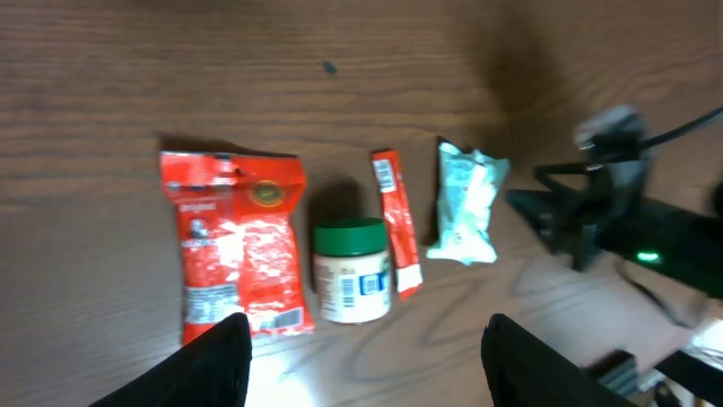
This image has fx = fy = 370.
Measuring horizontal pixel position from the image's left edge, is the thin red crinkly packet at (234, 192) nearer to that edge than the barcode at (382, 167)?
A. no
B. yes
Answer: B
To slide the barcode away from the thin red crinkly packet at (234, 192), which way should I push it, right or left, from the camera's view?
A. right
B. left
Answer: A
